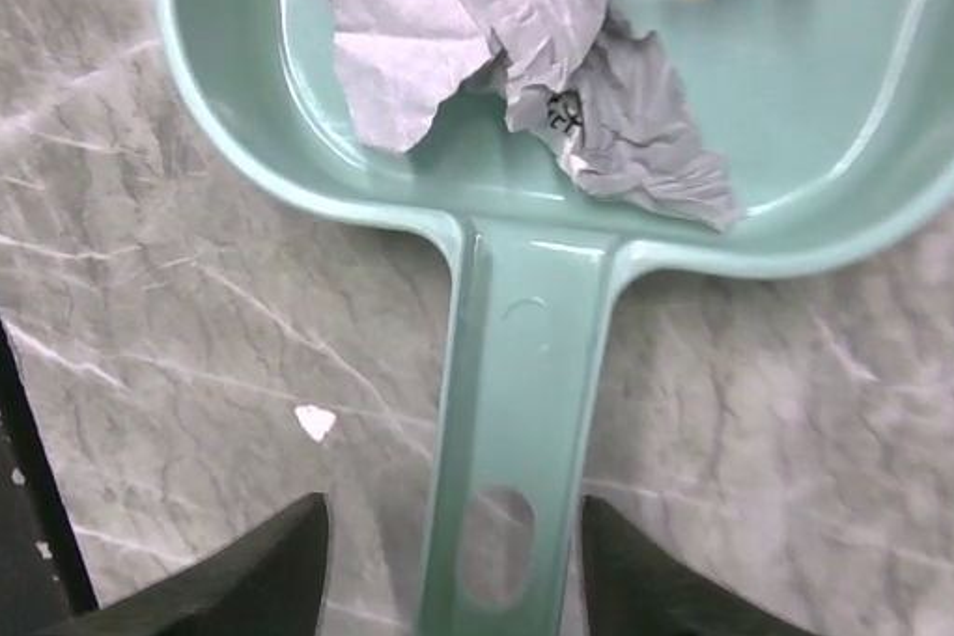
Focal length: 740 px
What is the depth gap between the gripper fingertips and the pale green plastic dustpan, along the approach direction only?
Still 5.3 cm.
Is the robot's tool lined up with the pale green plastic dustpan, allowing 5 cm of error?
no
